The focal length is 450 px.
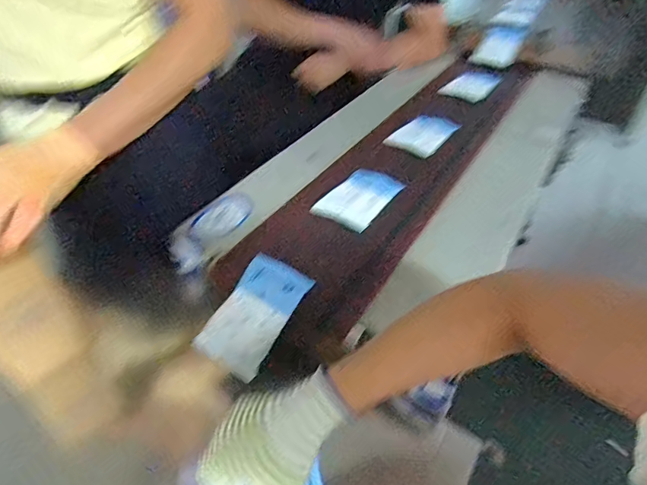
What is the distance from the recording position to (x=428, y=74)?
3.427ft

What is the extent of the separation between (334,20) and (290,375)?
94.7 centimetres

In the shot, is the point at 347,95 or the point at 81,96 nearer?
the point at 81,96

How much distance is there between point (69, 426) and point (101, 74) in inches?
19.04

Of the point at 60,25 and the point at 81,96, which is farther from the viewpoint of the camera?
the point at 81,96

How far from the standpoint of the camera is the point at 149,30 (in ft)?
1.789

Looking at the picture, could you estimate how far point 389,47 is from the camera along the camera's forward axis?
1.109 m

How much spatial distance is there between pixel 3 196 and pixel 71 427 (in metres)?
0.371

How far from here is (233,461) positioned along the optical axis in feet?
1.193

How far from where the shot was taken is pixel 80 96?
57.8 cm

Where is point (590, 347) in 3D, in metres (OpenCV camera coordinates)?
(0.181, 0.071, 0.301)

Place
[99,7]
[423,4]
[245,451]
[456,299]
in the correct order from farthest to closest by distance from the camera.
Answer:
[423,4], [99,7], [456,299], [245,451]

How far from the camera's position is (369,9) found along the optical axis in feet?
3.486

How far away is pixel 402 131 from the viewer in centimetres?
82.6

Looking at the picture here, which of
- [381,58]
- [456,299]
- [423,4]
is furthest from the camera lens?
[381,58]

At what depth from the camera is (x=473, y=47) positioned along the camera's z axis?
4.053ft

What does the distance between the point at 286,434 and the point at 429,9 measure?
95.4 cm

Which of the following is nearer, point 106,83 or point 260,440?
point 260,440

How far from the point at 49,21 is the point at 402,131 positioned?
55.4 centimetres

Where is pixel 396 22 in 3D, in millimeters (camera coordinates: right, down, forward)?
(171, -513, 1046)

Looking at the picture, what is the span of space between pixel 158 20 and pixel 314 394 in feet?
1.519

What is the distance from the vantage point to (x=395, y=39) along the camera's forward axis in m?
1.085

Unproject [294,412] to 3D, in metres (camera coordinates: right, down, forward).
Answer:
(-0.023, 0.138, 0.366)
